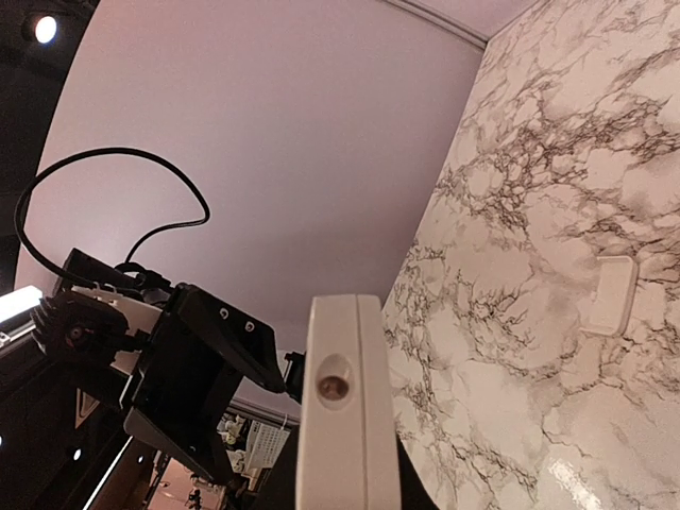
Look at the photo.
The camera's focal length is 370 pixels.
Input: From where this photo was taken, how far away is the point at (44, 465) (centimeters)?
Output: From the viewpoint of this photo, the point at (44, 465) is 273 cm away.
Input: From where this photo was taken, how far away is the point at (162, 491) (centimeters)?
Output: From the viewpoint of this photo, the point at (162, 491) is 299 cm away.
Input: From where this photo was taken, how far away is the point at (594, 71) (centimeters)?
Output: From the viewpoint of this photo, the point at (594, 71) is 28 cm away.
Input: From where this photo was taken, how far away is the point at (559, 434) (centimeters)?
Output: From the viewpoint of this photo, the point at (559, 434) is 20 cm away.
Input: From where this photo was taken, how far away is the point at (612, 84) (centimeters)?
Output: From the viewpoint of this photo, the point at (612, 84) is 25 cm away.
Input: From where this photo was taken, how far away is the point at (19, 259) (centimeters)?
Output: From the viewpoint of this photo, the point at (19, 259) is 74 cm away.
